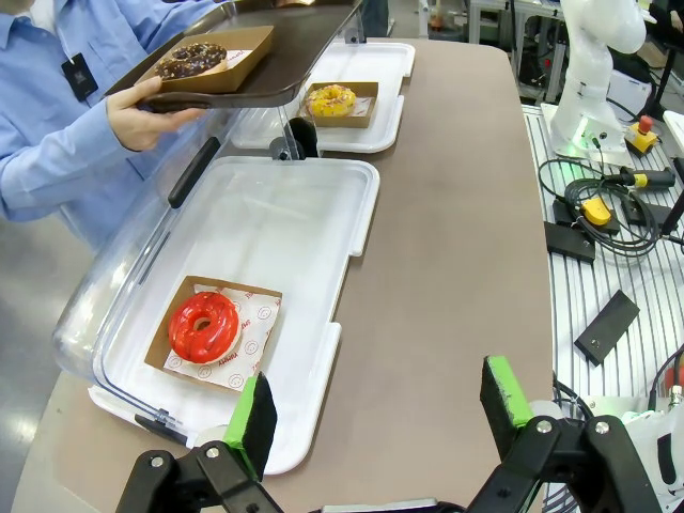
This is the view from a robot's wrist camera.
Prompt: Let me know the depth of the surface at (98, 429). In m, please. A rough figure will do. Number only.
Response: 0.40

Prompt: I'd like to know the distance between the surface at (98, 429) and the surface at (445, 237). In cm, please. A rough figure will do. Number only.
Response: 53

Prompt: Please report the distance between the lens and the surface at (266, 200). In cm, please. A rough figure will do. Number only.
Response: 59

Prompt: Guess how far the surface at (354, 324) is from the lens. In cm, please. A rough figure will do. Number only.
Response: 46

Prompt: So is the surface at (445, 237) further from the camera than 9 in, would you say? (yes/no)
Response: yes

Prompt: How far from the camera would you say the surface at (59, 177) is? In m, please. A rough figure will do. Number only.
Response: 0.38

